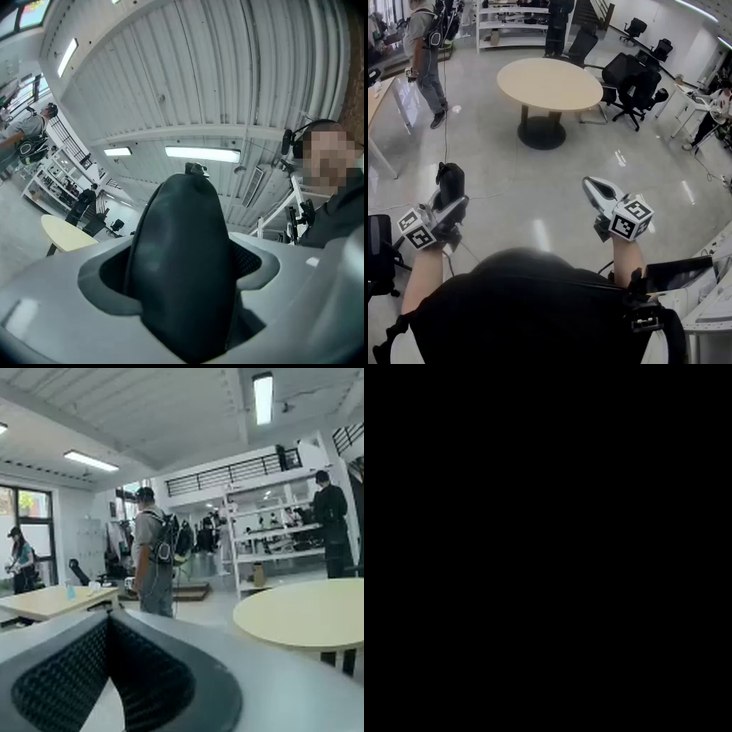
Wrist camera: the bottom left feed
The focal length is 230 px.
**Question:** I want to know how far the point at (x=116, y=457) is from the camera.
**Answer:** 402 centimeters

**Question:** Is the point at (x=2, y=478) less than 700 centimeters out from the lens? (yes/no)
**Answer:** Yes

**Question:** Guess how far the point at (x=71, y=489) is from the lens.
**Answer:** 470 centimeters

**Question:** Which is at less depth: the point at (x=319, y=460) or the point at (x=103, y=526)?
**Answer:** The point at (x=103, y=526)

